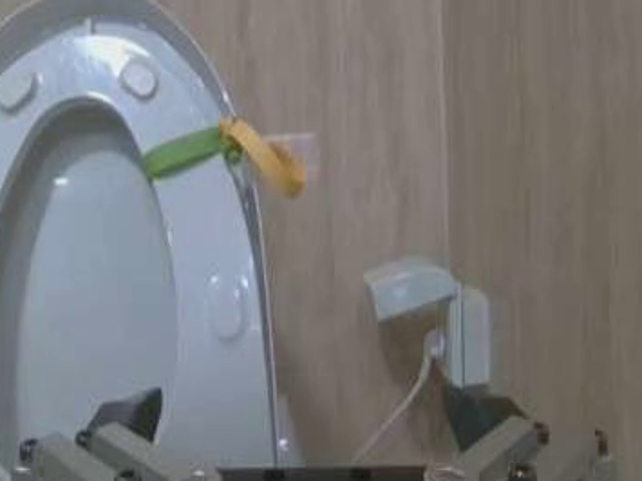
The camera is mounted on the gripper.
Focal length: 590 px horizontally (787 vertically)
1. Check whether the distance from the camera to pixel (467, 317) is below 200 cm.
Yes.
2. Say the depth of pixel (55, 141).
Around 61.3 cm.
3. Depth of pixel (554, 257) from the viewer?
Around 61.2 cm.
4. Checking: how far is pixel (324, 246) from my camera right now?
Around 91.0 cm.
